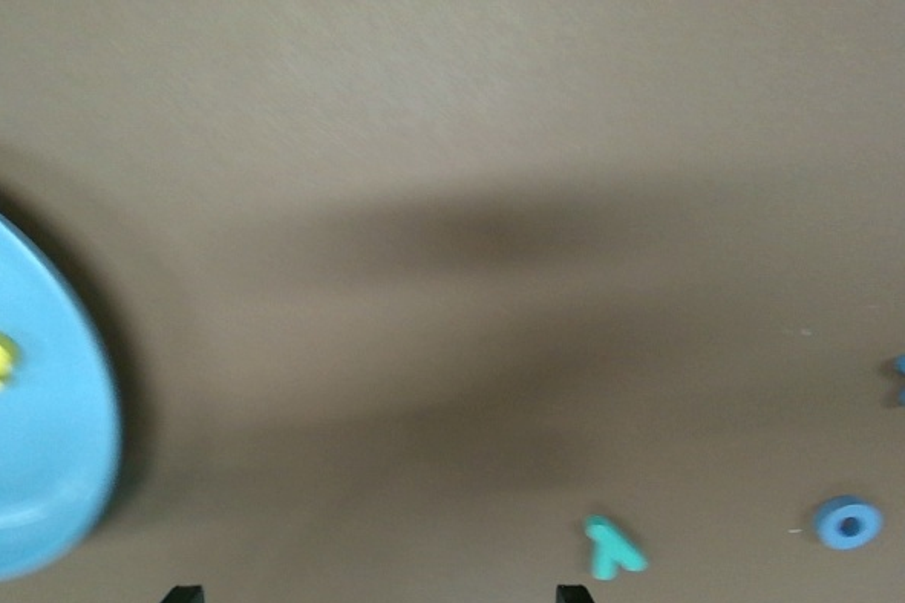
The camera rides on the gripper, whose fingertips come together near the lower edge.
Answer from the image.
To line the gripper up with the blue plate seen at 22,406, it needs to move 16.6 cm left.
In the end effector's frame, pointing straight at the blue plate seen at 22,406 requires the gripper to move up.
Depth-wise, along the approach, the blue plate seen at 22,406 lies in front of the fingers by 10.0 cm.
